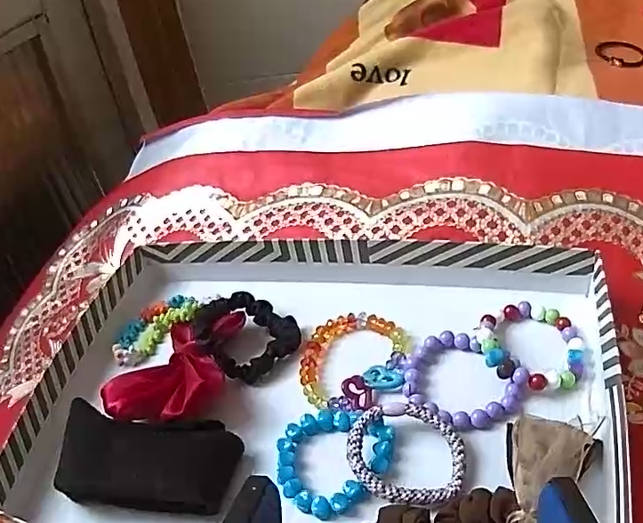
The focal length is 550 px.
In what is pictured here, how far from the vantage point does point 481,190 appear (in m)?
0.367

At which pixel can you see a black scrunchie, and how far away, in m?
[253,331], 0.352 m

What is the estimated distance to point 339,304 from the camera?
35.4 cm

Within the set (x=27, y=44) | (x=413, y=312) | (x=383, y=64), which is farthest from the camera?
(x=27, y=44)

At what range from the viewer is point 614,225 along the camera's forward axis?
0.334 meters

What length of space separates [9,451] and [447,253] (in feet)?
0.961

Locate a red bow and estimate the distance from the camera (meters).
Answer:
(170,381), 0.300 meters

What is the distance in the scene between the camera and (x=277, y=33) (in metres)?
0.750

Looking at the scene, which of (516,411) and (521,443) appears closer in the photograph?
(521,443)

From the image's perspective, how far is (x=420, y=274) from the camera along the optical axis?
348 millimetres

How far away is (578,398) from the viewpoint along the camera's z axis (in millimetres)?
259

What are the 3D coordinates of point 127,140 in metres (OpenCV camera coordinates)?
(-0.286, -0.183, 0.762)

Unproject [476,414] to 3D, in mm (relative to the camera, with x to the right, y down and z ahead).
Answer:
(77, 76, 259)

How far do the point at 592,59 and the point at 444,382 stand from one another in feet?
1.089

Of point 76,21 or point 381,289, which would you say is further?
point 76,21

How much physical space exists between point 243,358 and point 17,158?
44.2 centimetres

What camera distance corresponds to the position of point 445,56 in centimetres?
45.1

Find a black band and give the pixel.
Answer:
(145, 460)

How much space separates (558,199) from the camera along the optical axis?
0.350 meters

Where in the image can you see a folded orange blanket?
(554,22)

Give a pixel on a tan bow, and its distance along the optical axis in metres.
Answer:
(546, 454), 0.211 metres

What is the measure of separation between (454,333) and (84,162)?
572 mm
